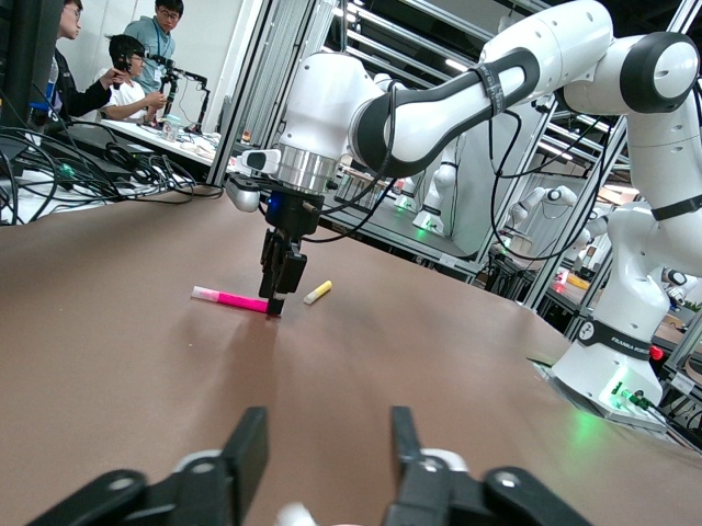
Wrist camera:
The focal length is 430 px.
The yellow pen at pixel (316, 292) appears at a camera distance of 80.0 cm.
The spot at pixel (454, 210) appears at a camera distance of 266.4 cm.
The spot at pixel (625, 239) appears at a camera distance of 81.6 cm.
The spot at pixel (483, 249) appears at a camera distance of 219.0 cm.
